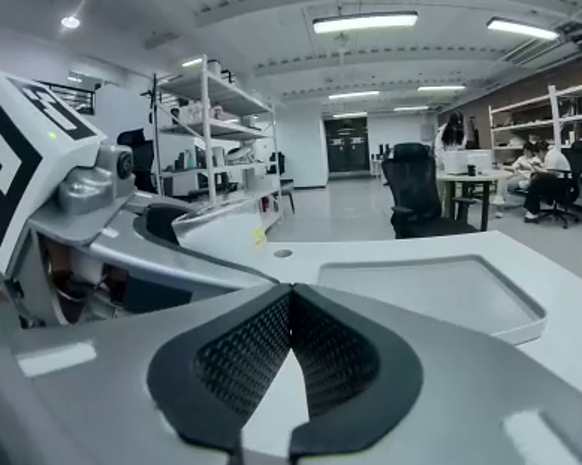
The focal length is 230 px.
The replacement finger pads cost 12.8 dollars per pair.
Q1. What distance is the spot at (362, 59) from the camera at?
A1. ~296 centimetres

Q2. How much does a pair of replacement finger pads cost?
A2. 12.8 dollars

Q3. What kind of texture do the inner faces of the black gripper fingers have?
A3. They are covered in a fine grid of small bumps or dimples.

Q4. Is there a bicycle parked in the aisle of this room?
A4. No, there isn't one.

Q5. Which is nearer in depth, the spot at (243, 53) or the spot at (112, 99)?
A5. the spot at (243, 53)

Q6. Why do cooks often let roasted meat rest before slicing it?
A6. Resting helps the meat hold on to more of its juices when it is cut.

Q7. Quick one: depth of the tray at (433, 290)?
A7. ~37 centimetres

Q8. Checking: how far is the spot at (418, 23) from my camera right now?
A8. ~194 centimetres

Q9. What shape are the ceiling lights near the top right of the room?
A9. They are long, narrow rectangles.

